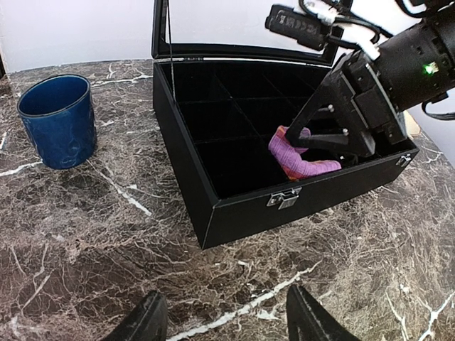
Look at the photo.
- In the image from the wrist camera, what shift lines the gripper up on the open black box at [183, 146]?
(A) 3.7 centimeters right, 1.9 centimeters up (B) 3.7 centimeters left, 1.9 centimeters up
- B
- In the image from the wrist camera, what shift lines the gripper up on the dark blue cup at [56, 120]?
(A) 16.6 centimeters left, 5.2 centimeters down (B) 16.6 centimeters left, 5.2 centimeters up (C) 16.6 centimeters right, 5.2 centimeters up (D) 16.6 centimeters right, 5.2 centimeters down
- B
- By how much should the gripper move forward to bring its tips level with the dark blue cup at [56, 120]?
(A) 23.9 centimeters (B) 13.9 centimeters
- B
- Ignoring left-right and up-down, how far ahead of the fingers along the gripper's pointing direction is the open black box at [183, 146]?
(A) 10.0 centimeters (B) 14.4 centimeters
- B
